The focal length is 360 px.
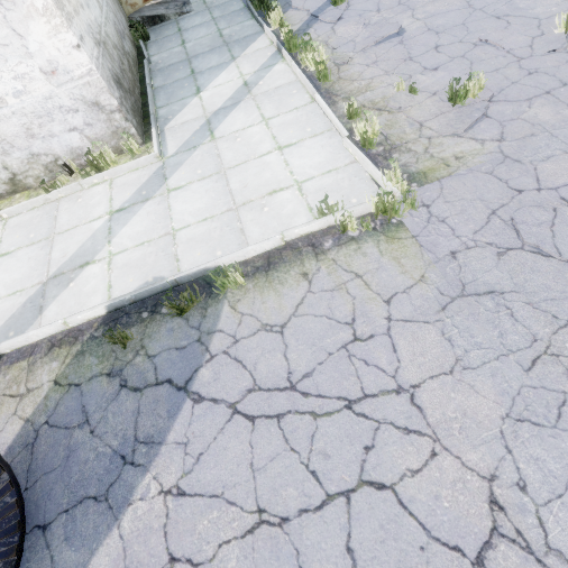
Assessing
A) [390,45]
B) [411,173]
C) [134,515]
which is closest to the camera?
[134,515]

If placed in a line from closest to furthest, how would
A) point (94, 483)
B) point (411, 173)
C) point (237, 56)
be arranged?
point (94, 483) → point (411, 173) → point (237, 56)

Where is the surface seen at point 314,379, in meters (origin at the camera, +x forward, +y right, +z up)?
(3.64, 0.32, -0.98)

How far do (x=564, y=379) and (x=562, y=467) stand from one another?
745mm

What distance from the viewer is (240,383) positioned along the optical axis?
3.83 meters

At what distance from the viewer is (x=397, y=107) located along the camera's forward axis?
230 inches

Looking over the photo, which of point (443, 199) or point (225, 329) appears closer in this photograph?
point (225, 329)

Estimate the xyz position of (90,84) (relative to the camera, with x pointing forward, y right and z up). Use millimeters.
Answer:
(6188, -3181, 3294)

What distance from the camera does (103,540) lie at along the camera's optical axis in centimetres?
331

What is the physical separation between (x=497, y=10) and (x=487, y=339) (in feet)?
24.0

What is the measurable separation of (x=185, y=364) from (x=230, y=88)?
6.18 metres

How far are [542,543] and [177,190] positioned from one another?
615 cm

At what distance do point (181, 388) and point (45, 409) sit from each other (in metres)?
1.65

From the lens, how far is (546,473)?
2.72 m

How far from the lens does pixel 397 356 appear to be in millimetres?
3554

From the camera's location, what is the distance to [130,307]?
4845 mm

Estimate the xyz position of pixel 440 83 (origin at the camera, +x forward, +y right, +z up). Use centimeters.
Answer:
(598, 268, 341)

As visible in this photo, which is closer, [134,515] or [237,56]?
[134,515]

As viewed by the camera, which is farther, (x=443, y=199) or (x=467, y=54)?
(x=467, y=54)

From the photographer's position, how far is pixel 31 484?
380cm

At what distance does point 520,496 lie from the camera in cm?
268

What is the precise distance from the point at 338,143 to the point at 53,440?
547cm

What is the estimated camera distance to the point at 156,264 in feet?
17.0
